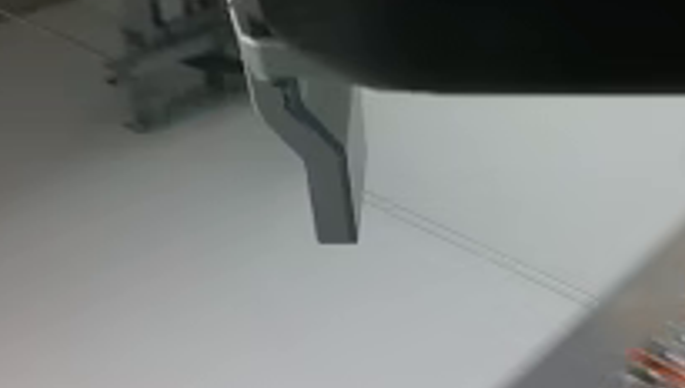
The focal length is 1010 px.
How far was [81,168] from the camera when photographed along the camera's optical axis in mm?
2037

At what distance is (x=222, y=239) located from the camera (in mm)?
1831

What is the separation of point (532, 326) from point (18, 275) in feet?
2.79

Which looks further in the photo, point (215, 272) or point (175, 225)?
point (175, 225)

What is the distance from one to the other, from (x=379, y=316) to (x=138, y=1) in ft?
2.69

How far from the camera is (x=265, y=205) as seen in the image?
1.92 m

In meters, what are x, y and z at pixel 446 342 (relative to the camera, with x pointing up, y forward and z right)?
(-0.233, 1.589, 0.162)

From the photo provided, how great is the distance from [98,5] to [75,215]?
92.8 centimetres

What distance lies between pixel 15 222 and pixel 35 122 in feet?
1.22

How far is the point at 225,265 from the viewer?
1.76m

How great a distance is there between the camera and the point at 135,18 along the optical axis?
6.722 ft

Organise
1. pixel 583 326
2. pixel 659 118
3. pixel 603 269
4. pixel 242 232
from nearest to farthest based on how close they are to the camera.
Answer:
pixel 583 326 → pixel 659 118 → pixel 603 269 → pixel 242 232

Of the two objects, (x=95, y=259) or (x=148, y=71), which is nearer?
(x=95, y=259)

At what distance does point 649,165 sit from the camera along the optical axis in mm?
1443

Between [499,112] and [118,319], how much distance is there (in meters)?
0.68

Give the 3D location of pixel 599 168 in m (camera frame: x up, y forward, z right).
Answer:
(0.037, 1.511, 0.390)

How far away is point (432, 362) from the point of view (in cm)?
155.1

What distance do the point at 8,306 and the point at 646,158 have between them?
102.5 centimetres

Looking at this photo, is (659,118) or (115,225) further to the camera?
(115,225)

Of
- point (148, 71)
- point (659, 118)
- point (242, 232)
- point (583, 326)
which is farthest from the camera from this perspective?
point (148, 71)

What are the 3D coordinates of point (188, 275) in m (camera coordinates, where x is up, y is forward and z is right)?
(-0.136, 1.748, -0.254)

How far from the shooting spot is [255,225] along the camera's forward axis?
1862mm

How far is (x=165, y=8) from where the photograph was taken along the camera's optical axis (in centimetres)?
215.7
